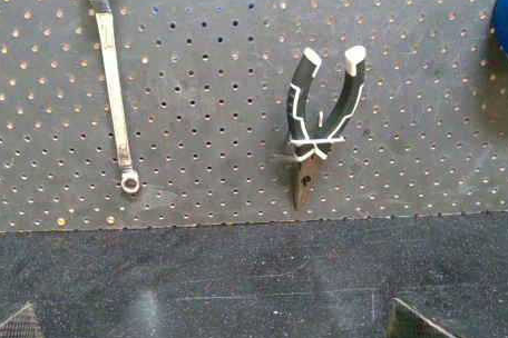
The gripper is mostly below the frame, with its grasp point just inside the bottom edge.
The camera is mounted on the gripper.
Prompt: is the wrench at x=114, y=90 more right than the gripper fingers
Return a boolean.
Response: false

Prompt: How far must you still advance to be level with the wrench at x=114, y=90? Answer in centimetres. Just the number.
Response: 24.3

